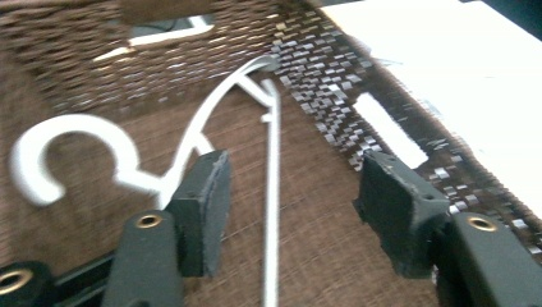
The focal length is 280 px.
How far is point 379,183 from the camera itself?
88 millimetres

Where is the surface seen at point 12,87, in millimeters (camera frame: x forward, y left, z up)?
(190, 178, 45)

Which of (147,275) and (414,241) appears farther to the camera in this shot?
(414,241)

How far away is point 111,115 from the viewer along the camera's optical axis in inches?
11.71

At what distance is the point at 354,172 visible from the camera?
31.0 centimetres

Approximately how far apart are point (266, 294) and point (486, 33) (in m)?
0.659

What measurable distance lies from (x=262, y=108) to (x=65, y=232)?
0.734 ft

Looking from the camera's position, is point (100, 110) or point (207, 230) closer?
point (207, 230)

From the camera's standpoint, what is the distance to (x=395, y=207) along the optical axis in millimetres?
79

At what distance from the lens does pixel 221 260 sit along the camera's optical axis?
241 millimetres

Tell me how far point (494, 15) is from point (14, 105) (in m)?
0.831

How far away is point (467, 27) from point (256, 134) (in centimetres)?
53.8

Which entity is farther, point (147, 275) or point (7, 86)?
point (7, 86)

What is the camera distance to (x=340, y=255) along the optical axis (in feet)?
0.848

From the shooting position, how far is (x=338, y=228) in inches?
10.73

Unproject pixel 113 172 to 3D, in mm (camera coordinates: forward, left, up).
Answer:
(266, 152, -18)

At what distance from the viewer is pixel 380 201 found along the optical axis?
0.286 ft

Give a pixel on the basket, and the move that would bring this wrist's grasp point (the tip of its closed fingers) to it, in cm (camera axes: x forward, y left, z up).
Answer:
(317,200), offset (17.2, -3.8, -4.0)
